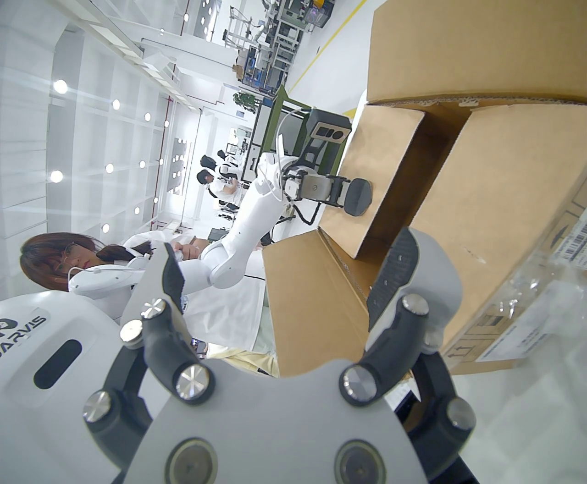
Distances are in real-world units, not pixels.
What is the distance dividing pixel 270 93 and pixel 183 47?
7.381 feet

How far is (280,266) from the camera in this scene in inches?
14.85

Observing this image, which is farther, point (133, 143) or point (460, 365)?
point (133, 143)

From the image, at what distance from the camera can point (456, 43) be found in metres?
0.173

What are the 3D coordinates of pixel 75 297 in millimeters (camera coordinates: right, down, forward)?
(-336, 104, 339)

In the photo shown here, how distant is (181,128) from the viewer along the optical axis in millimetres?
6307

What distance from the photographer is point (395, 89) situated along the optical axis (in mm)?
268

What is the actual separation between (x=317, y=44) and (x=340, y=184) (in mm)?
4682

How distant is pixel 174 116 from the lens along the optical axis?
20.476 feet

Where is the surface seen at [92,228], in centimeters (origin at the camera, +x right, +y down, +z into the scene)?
(-427.3, -11.5, 477.4)

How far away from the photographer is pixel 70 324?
0.278 m

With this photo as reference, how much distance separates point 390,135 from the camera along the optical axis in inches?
11.75

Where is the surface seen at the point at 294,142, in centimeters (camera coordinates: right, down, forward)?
(10.0, -84.0, 201.2)

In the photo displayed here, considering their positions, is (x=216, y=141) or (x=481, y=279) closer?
(x=481, y=279)

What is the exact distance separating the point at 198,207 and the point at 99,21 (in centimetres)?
418.1

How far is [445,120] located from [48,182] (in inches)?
218.83

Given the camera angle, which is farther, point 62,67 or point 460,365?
point 62,67

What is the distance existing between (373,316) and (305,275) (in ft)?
0.852

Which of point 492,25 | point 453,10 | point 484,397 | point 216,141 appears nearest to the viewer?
point 492,25

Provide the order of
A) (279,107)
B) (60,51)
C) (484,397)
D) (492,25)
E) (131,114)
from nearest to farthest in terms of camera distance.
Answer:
1. (492,25)
2. (484,397)
3. (279,107)
4. (60,51)
5. (131,114)

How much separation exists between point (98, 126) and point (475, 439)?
6306mm

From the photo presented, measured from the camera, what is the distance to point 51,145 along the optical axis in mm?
3524

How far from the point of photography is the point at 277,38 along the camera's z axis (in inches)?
187.49
